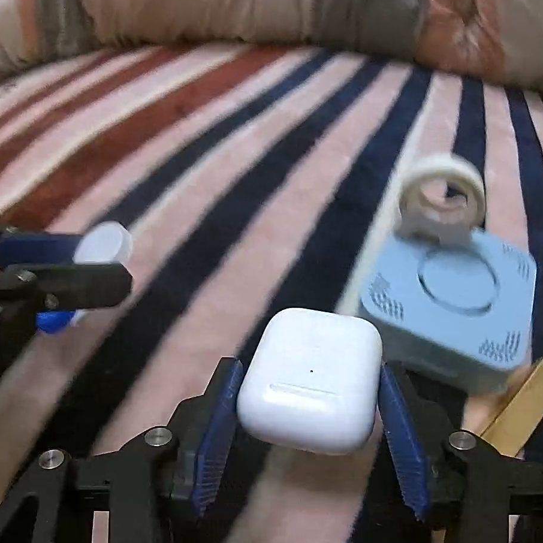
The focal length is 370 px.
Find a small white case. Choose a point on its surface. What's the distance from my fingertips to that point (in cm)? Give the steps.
Where the fingertips would meet: at (307, 377), depth ~ 12.9 cm
Small white case: at (310, 386), depth ~ 10.4 cm
Forward = object depth - fingertip depth = 10.4 - 12.9 = -2.5 cm
Right of the fingertips ~ 0.1 cm
Down from the fingertips ~ -0.4 cm
Straight-line distance = sqrt(forward**2 + right**2 + down**2) = sqrt((-2.5)**2 + 0.1**2 + (-0.4)**2) = 2.5 cm
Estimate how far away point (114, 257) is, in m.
0.142
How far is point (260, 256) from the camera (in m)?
0.200
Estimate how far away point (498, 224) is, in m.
0.226
